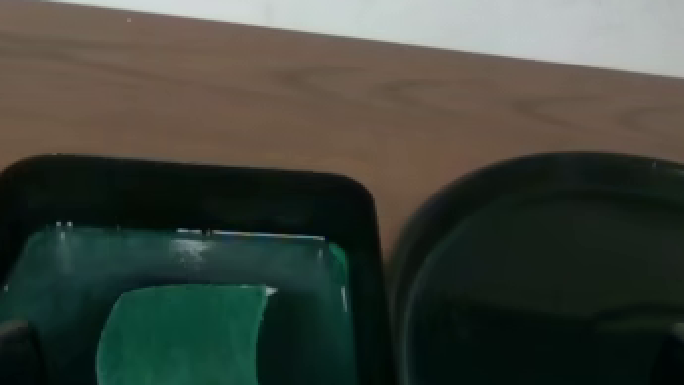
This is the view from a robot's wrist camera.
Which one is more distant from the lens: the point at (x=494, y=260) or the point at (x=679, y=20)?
The point at (x=679, y=20)

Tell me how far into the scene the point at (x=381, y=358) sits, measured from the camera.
Approximately 292 millimetres

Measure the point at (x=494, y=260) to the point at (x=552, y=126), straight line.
Approximately 186 millimetres

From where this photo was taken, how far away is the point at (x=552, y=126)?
Approximately 505 millimetres

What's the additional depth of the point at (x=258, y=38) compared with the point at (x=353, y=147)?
Approximately 123 millimetres

